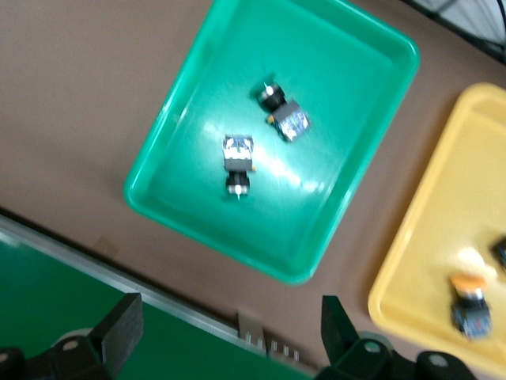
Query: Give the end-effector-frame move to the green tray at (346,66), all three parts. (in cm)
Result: 13.0 cm right, then 19.1 cm up, then 24.7 cm forward.
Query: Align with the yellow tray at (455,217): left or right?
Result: Right.
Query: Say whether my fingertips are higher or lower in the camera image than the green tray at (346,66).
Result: Lower.
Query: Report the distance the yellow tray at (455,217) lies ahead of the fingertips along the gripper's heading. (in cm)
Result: About 24.6 cm.
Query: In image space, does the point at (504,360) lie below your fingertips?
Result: Yes.
